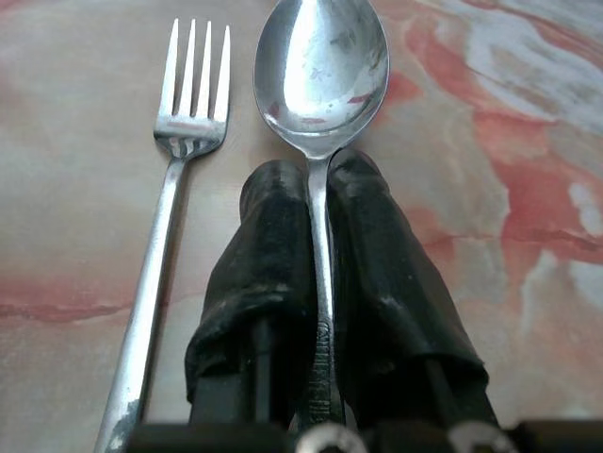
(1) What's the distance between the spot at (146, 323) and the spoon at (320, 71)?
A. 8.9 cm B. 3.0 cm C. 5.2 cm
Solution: A
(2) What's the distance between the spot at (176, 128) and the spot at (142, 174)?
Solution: 1.7 cm.
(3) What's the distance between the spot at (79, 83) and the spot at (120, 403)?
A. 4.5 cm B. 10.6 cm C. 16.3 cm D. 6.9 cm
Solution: B
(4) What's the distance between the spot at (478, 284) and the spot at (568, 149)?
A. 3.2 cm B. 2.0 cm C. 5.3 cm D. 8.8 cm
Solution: D
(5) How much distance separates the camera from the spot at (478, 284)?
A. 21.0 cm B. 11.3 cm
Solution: B
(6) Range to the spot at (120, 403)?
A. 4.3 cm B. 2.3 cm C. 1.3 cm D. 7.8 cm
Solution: D
